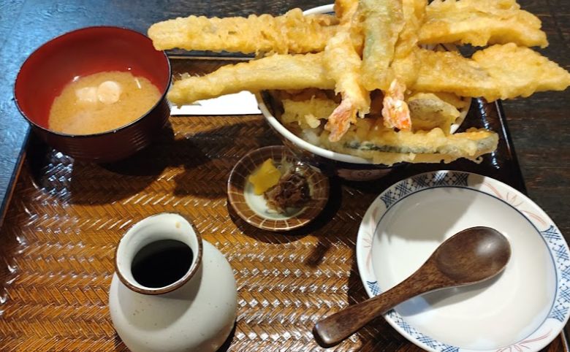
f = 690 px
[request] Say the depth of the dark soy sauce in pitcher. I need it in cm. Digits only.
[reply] 42.4
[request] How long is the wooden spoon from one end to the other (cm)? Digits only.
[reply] 14.4
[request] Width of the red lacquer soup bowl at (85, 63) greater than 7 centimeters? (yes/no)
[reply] Yes
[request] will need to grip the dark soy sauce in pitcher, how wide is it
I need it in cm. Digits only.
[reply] 3.9
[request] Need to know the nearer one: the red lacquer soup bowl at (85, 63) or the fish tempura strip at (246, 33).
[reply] fish tempura strip
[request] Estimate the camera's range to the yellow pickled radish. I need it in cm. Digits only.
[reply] 52.7
